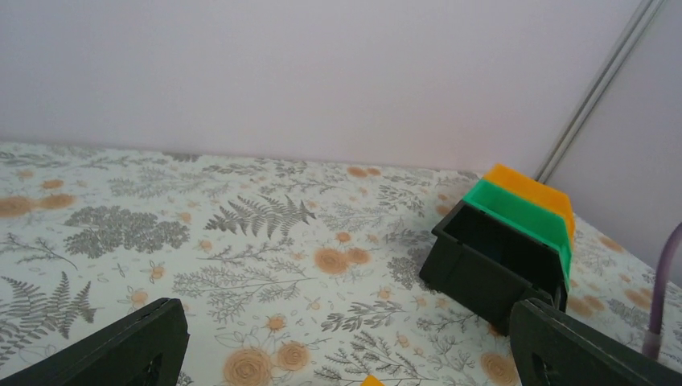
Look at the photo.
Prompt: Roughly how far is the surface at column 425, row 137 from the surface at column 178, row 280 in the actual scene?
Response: Straight line: 546 millimeters.

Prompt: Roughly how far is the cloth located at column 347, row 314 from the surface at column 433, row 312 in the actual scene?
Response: Straight line: 110 millimeters.

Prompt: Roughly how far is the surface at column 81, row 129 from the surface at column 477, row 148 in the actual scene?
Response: Straight line: 751 millimeters.

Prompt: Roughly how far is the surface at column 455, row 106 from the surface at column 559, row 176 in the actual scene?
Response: Straight line: 397 millimeters.

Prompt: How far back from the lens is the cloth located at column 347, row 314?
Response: Around 377 millimeters.

